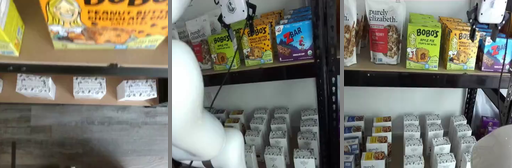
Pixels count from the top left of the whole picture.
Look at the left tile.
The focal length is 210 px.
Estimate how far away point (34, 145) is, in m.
0.993
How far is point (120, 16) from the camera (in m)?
0.225
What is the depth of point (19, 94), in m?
0.957
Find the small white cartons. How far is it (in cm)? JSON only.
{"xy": [89, 88], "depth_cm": 79.1}
